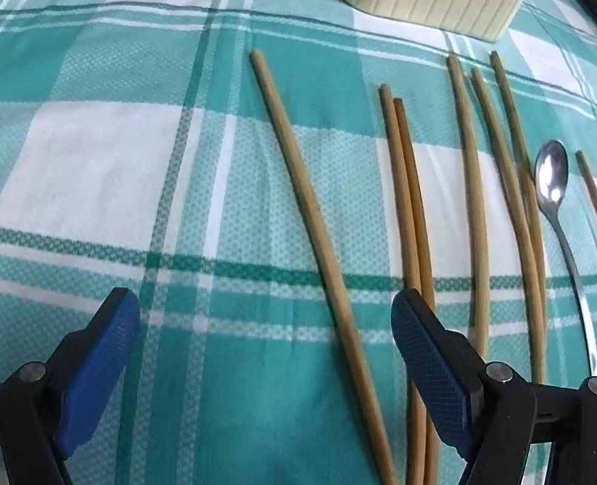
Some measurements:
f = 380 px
Camera-to-point x=260, y=23 range? A rough figure will do. ~21 centimeters.
Quick one: point x=60, y=323 or point x=449, y=413, which is farther out from the camera? Point x=60, y=323.
Give an estimate of the distance between point x=449, y=110 and point x=60, y=323. A rough figure will do. ~23 centimeters.
How far off is point x=306, y=194 from whoever took this picture? A rough figure will do. ~16 centimeters.
Give the depth of point x=245, y=413 relative to the camera. A rough figure will do. ~12 centimeters.
Compute the depth of point x=449, y=110 in camera coordinates. A rough figure will do. ~21 centimeters.
How far back from the lens is point x=520, y=111? A rough figure will do. ~23 centimeters.
